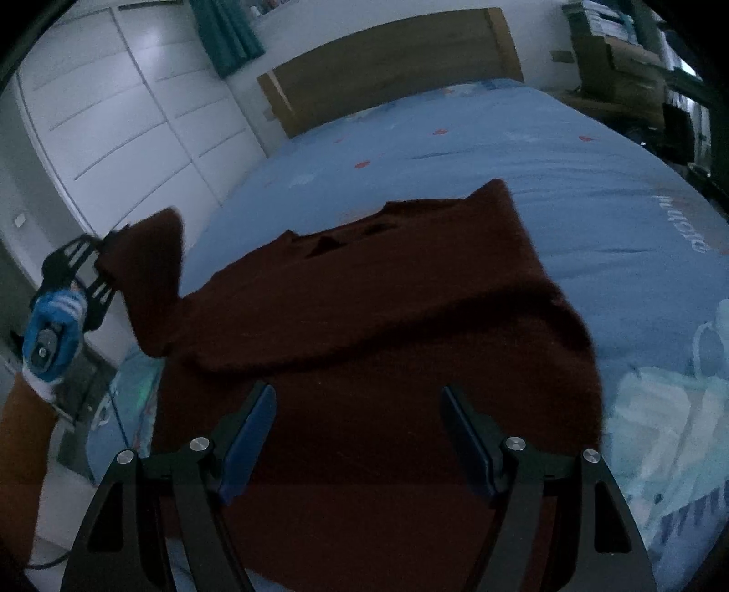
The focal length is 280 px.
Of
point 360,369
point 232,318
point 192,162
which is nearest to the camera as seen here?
point 360,369

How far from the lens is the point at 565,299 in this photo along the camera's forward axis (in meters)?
0.185

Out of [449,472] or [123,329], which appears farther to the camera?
[123,329]

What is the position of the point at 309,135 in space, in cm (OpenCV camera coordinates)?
(-28.0, -98.8, 135.1)

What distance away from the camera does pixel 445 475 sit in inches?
6.42

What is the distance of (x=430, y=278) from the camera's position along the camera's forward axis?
0.252 metres

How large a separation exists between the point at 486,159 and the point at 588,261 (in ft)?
1.052

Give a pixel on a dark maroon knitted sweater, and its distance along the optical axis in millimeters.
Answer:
(374,319), 249 millimeters

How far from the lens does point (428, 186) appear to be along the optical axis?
0.438 metres

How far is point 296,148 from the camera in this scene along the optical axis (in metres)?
1.195

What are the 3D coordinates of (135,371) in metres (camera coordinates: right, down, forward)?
(-0.470, 0.126, 0.447)

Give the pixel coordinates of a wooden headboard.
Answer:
[392, 59]

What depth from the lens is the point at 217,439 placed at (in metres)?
0.075

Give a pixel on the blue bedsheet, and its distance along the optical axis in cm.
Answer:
(501,150), 45.3 cm

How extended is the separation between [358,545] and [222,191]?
5.656ft

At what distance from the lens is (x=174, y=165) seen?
3.583 feet

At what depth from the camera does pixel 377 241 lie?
1.055 feet

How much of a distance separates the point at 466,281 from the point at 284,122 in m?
1.910

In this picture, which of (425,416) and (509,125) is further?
(509,125)

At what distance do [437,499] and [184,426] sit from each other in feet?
0.915
